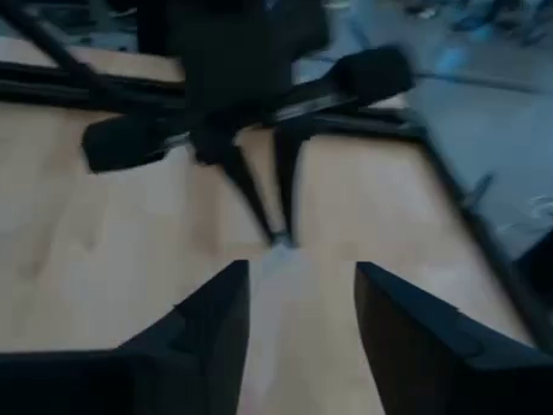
1. Need depth of the surface at (125, 324) from the camera. Answer in cm.
35.3 cm
2. Order the surface at (406, 252) and the surface at (215, 377) by distance to the camera: which is closest?
the surface at (215, 377)
3. Kindly provide the distance between the surface at (35, 171) and the surface at (406, 252). Answer in cm.
46.5 cm
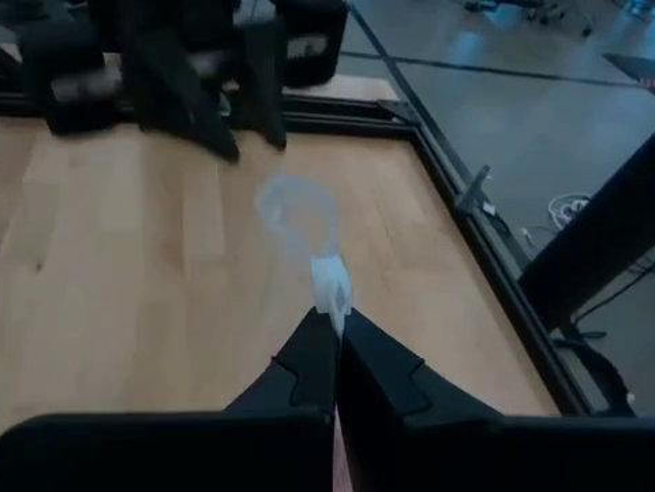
4. Need depth of the surface at (360, 227) from the camera. Answer in cm.
54.4 cm
5. Order the surface at (8, 127) and the surface at (618, 362) by distance to the camera: which is closest?
the surface at (8, 127)
6. Kindly provide the distance between the surface at (360, 227) and the surface at (631, 115). Answer in cm.
341.1 cm
